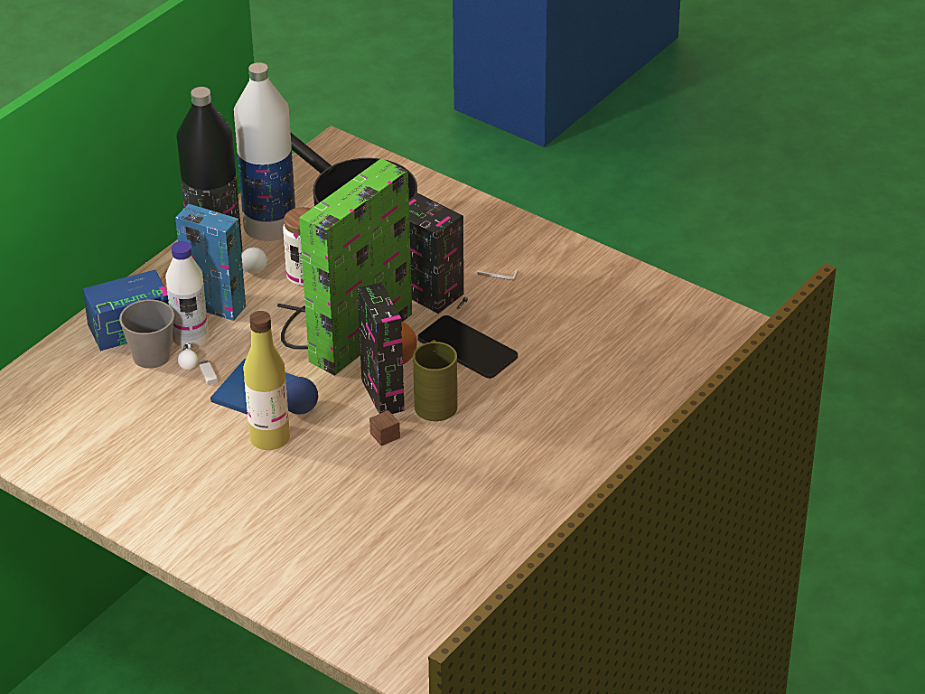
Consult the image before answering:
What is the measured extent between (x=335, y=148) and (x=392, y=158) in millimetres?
104

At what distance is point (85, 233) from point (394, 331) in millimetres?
773

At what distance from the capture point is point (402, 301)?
3746 mm

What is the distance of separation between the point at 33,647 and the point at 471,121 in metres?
1.928

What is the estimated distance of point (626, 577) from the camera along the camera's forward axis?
344.0 centimetres

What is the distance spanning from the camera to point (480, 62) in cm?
564.4

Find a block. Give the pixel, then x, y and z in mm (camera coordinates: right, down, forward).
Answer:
(385, 427), at (-114, 120, 3536)

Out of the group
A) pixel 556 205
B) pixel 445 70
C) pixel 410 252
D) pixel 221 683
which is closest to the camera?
pixel 410 252

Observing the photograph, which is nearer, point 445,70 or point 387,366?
point 387,366

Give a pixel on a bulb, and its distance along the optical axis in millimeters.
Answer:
(187, 357), 3669 millimeters

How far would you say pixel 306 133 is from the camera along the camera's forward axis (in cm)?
572.3

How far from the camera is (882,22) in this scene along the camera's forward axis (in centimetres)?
607.4

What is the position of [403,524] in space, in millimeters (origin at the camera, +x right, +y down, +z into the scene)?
(-85, 254, 3427)

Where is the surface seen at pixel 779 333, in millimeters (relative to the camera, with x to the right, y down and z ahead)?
(471, -20, 3560)

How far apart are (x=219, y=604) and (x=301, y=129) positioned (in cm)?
257.0

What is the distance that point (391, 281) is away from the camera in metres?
3.696

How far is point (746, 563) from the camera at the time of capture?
383.7cm

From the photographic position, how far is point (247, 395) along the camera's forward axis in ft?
11.483

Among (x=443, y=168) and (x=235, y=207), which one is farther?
(x=443, y=168)
